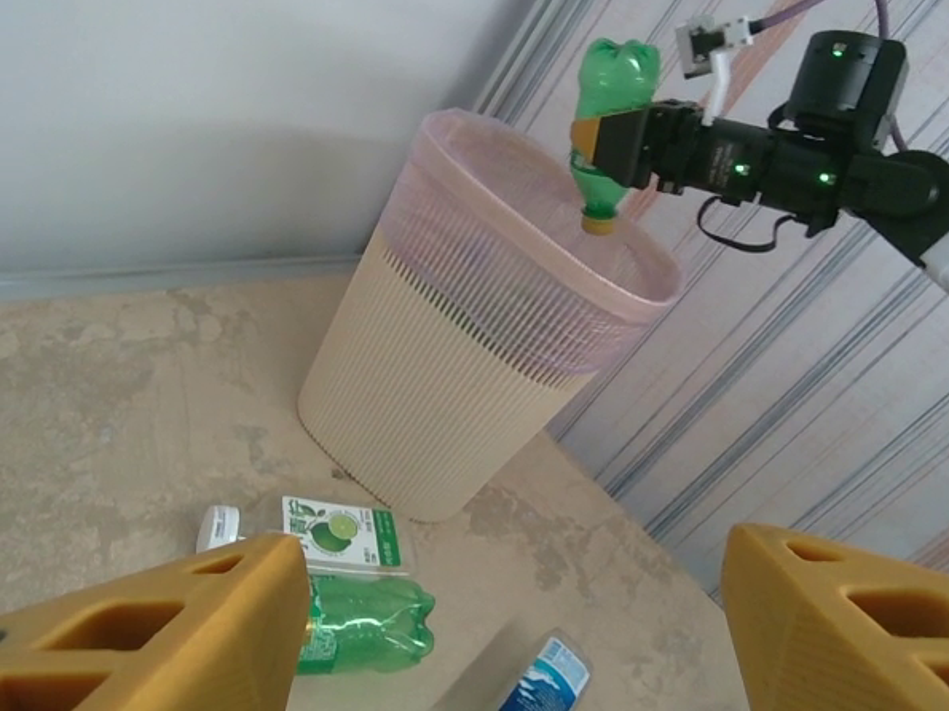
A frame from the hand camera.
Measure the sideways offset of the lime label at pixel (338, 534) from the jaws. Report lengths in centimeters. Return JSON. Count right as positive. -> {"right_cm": -12.8}
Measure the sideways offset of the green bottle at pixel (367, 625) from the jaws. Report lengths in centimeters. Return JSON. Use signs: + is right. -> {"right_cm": -9.3}
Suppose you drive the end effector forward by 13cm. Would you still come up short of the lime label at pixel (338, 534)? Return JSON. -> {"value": true}
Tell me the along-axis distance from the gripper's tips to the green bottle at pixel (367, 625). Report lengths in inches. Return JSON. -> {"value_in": 8.4}
